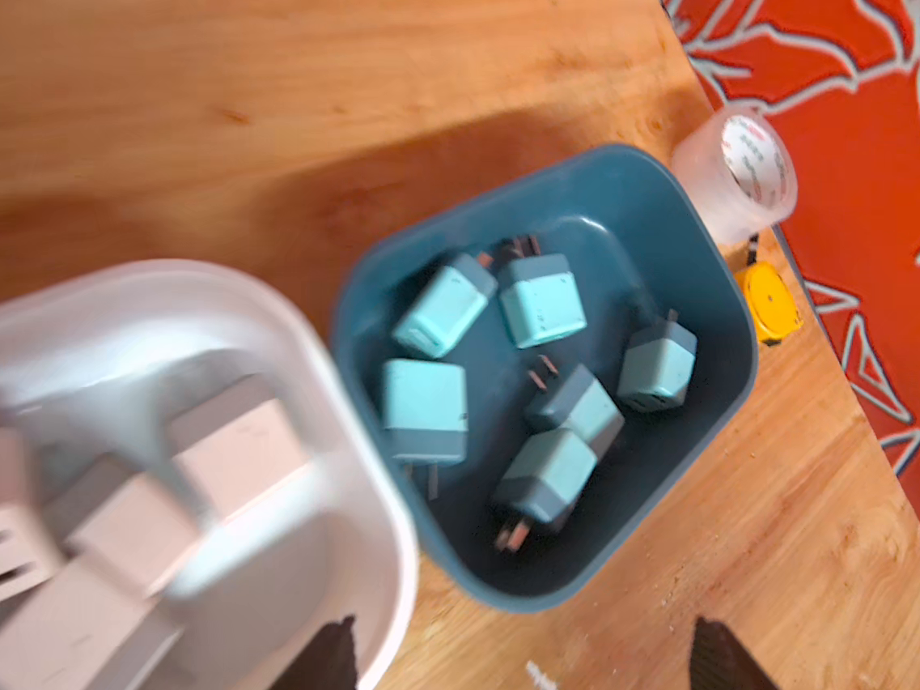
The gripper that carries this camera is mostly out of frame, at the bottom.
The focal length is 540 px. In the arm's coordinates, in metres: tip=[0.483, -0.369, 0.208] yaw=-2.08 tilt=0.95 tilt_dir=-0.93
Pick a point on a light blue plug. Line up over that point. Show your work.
Light blue plug: pixel (456, 296)
Spot straight below the gripper: (320, 597)
Offset right in the image: about 0.042 m
Offset up in the image: about 0.129 m
Image right, in the arm's axes = (cos(yaw), sin(yaw)) = (cos(-2.08), sin(-2.08)) = (-0.487, -0.873)
Image up, in the arm's axes = (-sin(yaw), cos(yaw)) = (0.873, -0.487)
Move = offset right * image right + offset up * image up = 0.042 * (-0.487, -0.873) + 0.129 * (0.873, -0.487) = (0.092, -0.099) m
Target = tip + move = (0.483, -0.369) + (0.092, -0.099) = (0.575, -0.468) m
Distance to move = sqrt(0.092^2 + (-0.099)^2) = 0.135 m
Lined up before the move (within 0.02 m)? 0.135 >= 0.02, so no
